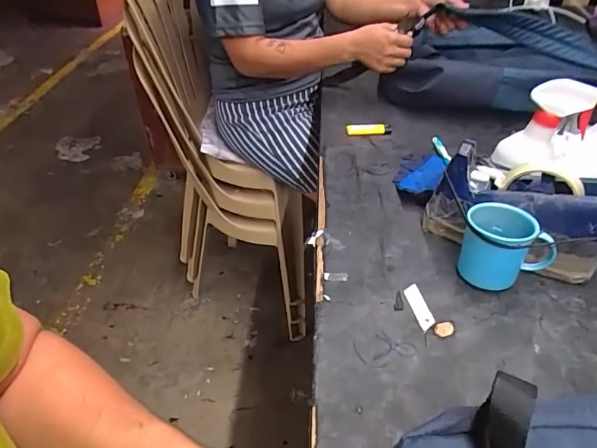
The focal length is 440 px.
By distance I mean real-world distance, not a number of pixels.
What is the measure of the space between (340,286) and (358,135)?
372mm

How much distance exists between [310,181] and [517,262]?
569 mm

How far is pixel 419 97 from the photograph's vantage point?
832 mm

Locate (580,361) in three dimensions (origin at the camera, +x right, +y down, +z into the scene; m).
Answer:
(0.291, 0.141, 0.447)

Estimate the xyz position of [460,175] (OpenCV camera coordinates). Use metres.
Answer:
(0.197, -0.058, 0.536)

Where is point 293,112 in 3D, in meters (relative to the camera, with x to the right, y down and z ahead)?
(-0.010, -0.254, 1.010)

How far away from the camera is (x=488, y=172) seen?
558mm

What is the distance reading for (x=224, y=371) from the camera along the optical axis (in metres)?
1.35

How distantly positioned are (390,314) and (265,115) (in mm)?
634

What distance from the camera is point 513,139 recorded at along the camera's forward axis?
1.915 feet

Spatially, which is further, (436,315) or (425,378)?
(436,315)

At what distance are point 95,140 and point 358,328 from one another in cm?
244.0

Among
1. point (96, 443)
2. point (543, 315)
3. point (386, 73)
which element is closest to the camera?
point (96, 443)

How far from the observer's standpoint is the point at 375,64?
851 mm

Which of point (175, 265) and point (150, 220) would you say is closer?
point (175, 265)

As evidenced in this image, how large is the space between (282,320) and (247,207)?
509 mm

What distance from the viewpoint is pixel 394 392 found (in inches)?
16.61

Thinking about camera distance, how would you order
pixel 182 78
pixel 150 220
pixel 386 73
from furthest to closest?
1. pixel 150 220
2. pixel 182 78
3. pixel 386 73

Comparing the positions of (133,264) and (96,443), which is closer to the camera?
(96,443)

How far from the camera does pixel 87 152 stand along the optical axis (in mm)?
2361

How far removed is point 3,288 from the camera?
0.34m

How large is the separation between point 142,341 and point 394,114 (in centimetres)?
111.7

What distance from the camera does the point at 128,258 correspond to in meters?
1.82
